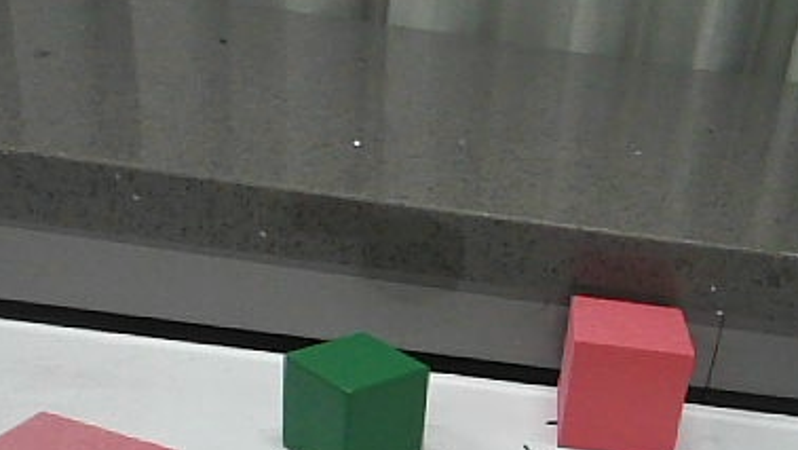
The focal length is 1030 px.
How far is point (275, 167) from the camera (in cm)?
56.9
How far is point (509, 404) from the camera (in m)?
0.558
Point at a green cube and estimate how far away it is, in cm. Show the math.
Position in the image: (351, 387)
Endpoints: (283, 409), (425, 409)
Span in the image = 425 - 283 = 142 px
Actual span ≈ 6.5 cm
Depth = focal length × actual span / span in the image = 1030 × 6.5 / 142 = 47.1 cm
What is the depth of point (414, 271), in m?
0.562
